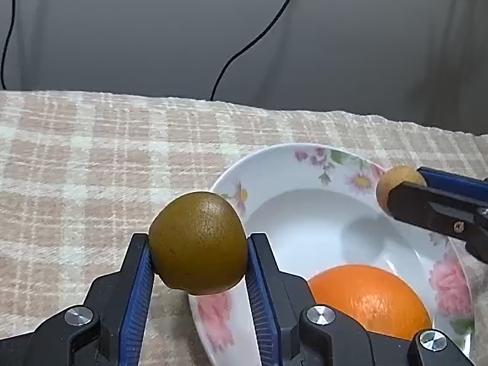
Someone named the side of the large orange at (370, 302) that the green-brown round fruit at (198, 243) is on and got it wrong. Which side did they name, right or left?
right
In the camera's image, would moving the large orange at (370, 302) straight to the right head it toward the green-brown round fruit at (198, 243)?
no
